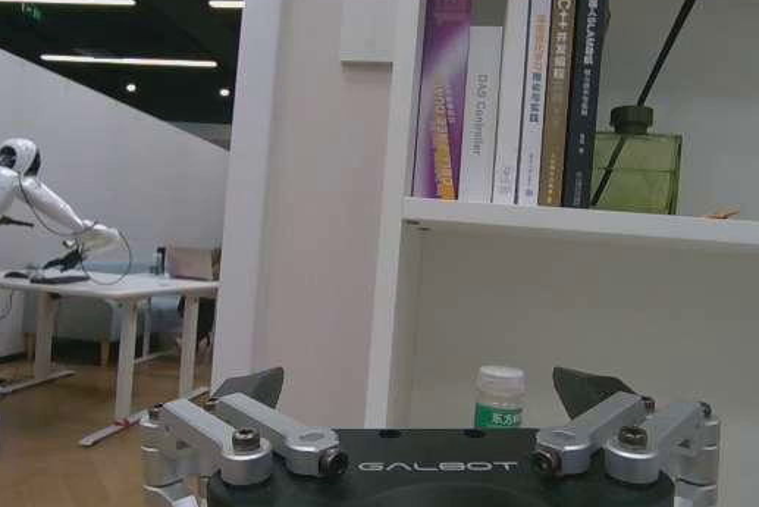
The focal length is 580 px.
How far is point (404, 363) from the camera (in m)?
0.620
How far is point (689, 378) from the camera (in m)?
0.675
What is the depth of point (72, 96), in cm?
425.2
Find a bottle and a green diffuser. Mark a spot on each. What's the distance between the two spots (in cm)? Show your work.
Bottle: pixel (499, 384), depth ≈ 48.8 cm
Green diffuser: pixel (637, 163), depth ≈ 56.7 cm
Difference across the image ≈ 25.0 cm
Depth difference = 56.7 - 48.8 = 7.9 cm
Total distance = √(difference across the image² + depth difference²) = √(25.0² + 7.9²) = 26.2 cm
